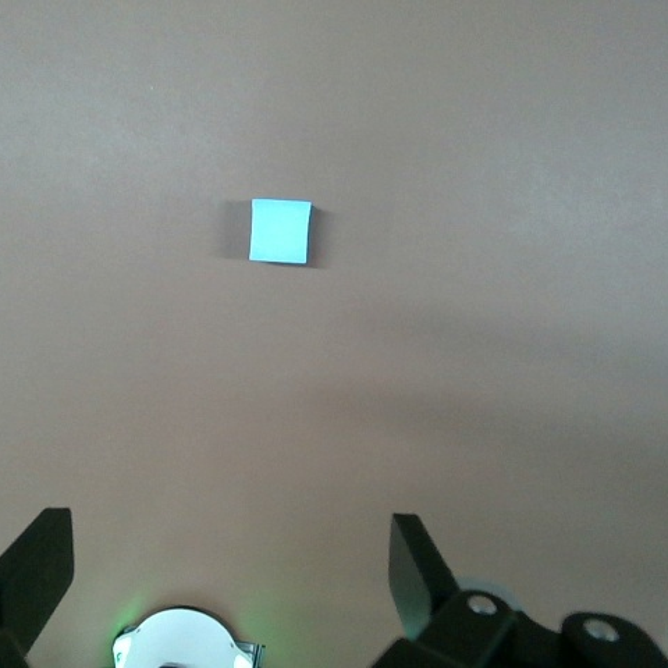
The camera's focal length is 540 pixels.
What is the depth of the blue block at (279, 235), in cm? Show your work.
Real size ~ 6.1 cm
Edge pixels: (278, 262), (282, 201)
Size in pixels = sqrt((282 - 278)**2 + (262 - 201)**2) = 61 px
Distance = focal length * real size / size in pixels = 540 * 6.1 / 61 = 54.0 cm
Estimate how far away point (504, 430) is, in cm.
64.5
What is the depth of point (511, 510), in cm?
66.6
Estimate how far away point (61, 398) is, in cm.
65.7
